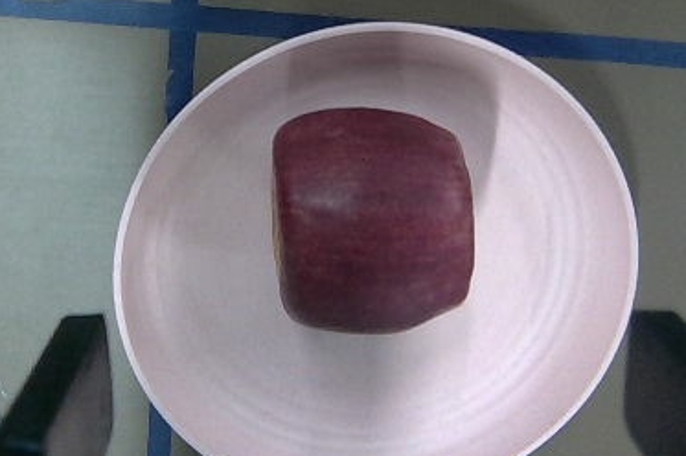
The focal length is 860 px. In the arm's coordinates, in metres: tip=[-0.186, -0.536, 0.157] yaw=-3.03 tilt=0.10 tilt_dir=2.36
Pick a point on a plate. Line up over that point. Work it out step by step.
Plate: pixel (328, 418)
Spot straight below the gripper: (323, 143)
Offset right in the picture ≈ 0.005 m
Offset up in the picture ≈ -0.139 m
Picture right, in the arm's axes = (cos(yaw), sin(yaw)) = (cos(-3.03), sin(-3.03)) = (-0.994, -0.111)
Picture up, in the arm's axes = (-sin(yaw), cos(yaw)) = (0.111, -0.994)
Move = offset right × picture right + offset up × picture up = 0.005 × (-0.994, -0.111) + (-0.139) × (0.111, -0.994) = (-0.020, 0.138) m
New position = tip + move = (-0.186, -0.536) + (-0.020, 0.138) = (-0.206, -0.398) m
Length of the move = √((-0.020)² + 0.138²) = 0.139 m
Lined up to begin with (within 0.02 m)? 0.139 ≥ 0.02, so no
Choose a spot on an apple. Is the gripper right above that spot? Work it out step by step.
Apple: pixel (372, 188)
Spot straight below the gripper: (323, 143)
Offset right in the picture ≈ 0.014 m
Offset up in the picture ≈ -0.011 m
Picture right, in the arm's axes = (cos(yaw), sin(yaw)) = (cos(-3.03), sin(-3.03)) = (-0.994, -0.111)
Picture up, in the arm's axes = (-sin(yaw), cos(yaw)) = (0.111, -0.994)
Move = offset right × picture right + offset up × picture up = 0.014 × (-0.994, -0.111) + (-0.011) × (0.111, -0.994) = (-0.015, 0.009) m
New position = tip + move = (-0.186, -0.536) + (-0.015, 0.009) = (-0.201, -0.527) m
Length of the move = √((-0.015)² + 0.009²) = 0.017 m
Lined up (within 0.02 m)? 0.017 < 0.02, so yes
